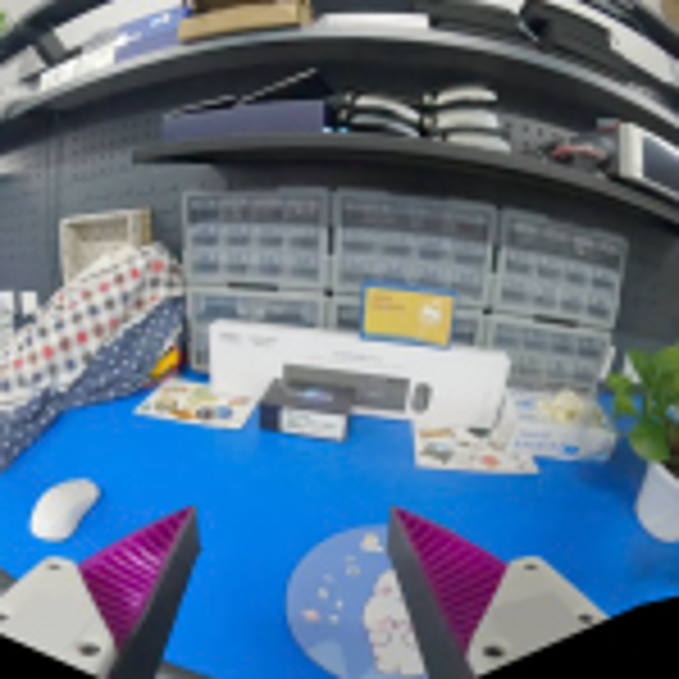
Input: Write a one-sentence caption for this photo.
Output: A gripper with purple ridged fingers reaches over a blue desk with boxes and clear storage organizers along the back.
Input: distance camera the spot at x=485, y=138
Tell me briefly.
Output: Roughly 53.6 cm from the viewpoint.
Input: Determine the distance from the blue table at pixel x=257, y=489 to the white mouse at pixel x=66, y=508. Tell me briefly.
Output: Somewhere around 25.1 cm.
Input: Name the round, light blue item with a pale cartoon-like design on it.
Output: A round mouse pad or mat
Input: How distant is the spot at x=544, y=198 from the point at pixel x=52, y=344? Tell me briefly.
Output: About 101.3 cm, straight-line.
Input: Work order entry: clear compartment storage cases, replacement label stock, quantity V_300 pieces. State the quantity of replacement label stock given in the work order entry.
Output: The work order lists a quantity of V_300 pieces of replacement label stock.
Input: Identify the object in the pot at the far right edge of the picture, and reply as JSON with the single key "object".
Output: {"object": "green leafy plant"}
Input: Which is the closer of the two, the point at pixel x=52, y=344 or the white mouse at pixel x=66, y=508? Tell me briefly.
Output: Going with the white mouse.
